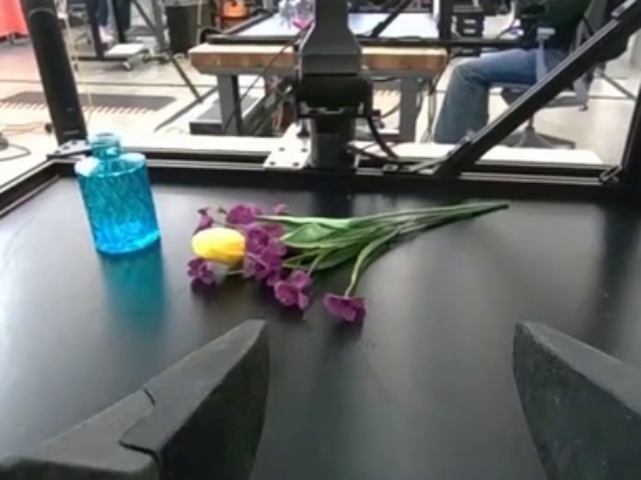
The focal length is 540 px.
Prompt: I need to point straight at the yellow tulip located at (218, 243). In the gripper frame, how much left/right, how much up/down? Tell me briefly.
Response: You'd move 12.7 centimeters left and 9.7 centimeters down.

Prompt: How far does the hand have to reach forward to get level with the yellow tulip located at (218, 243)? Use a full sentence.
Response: Along where the gripper points, the separation between its tips and the yellow tulip located at (218, 243) is 35.5 centimeters.

